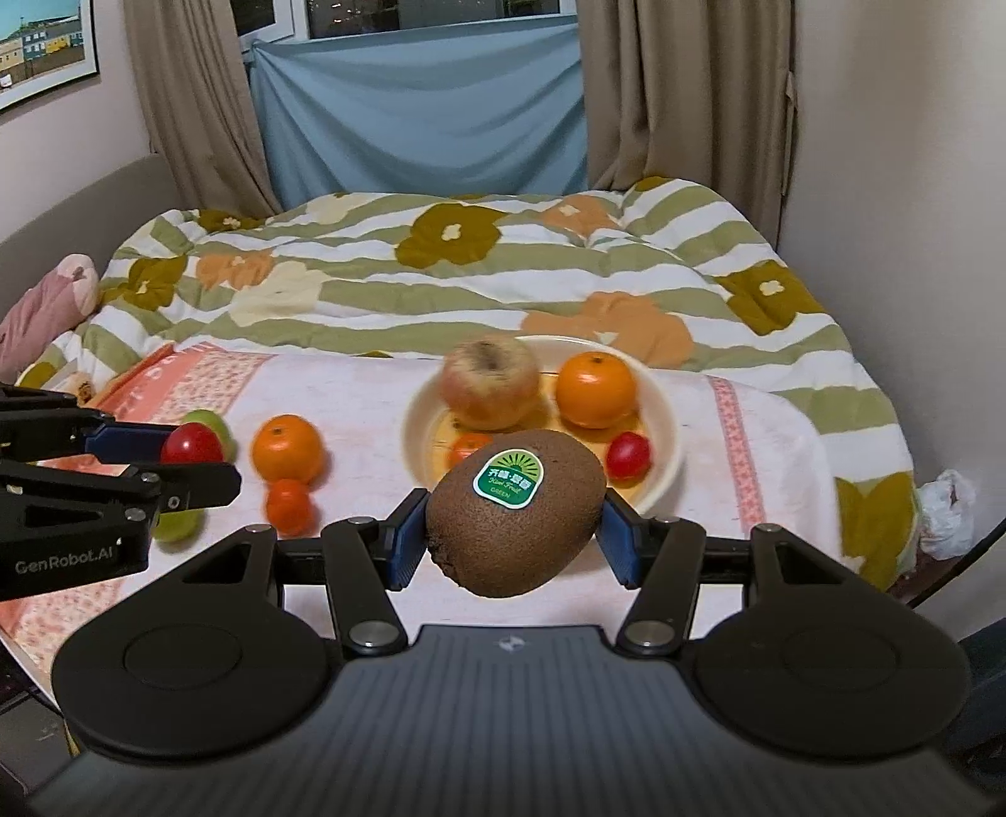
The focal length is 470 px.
- Range to the apple at column 490, row 378? A rough figure will do.
- 315 mm.
- How wide must the gripper open to fit around the brown kiwi at column 497, row 551? A rough figure will do.
- Maybe 54 mm.
- Compare the brown kiwi at column 497, row 551 with the striped floral blanket at column 658, row 271: which one is closer to the camera?
- Closer: the brown kiwi
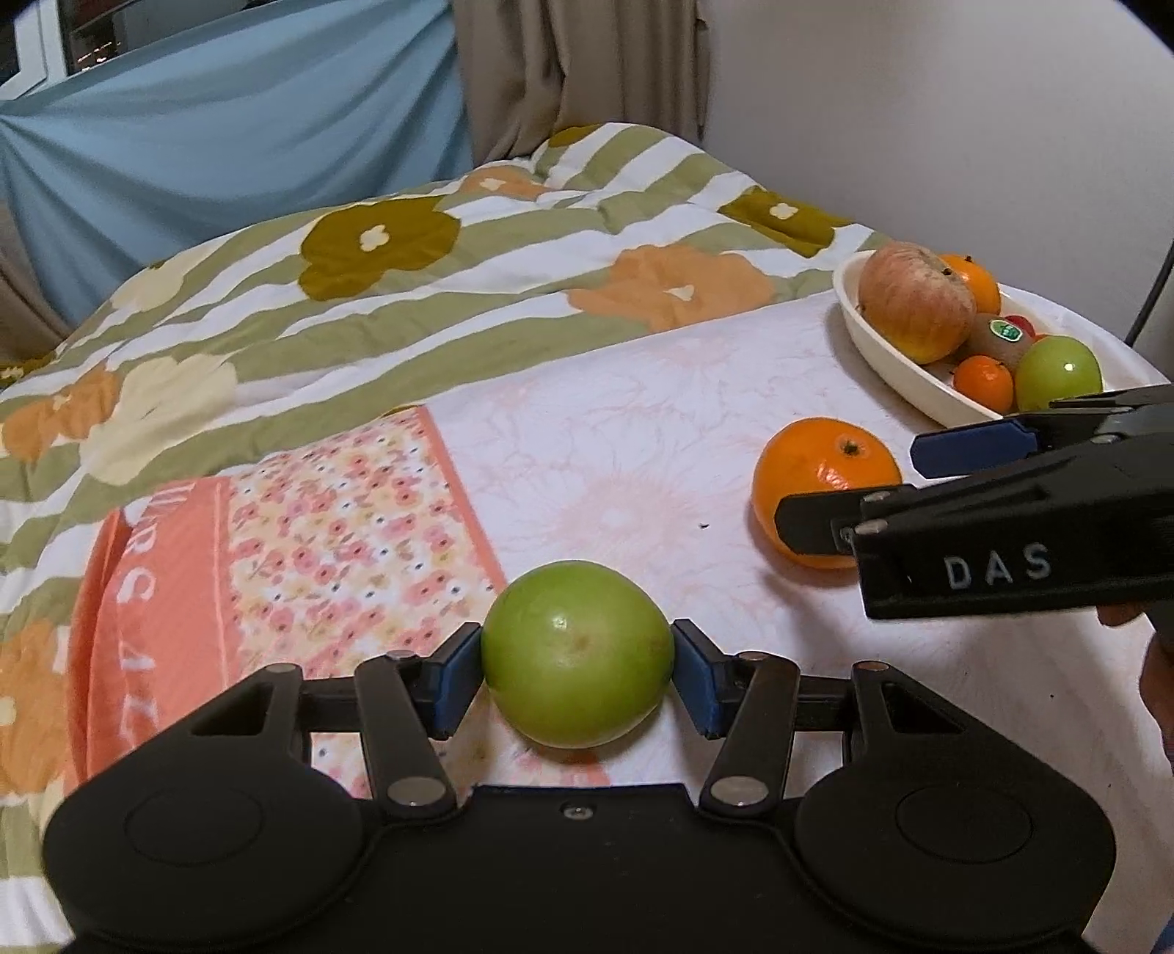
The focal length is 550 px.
- Range to the bowl at column 927, row 389? A rough figure will do.
- 220 mm.
- How wide must the gripper open to fit around the green apple at column 577, row 647? A rough figure will do.
- Maybe 47 mm.
- Compare the green apple at column 577, row 647 with the orange at column 980, row 376: which one is closer to the camera?
- Closer: the green apple
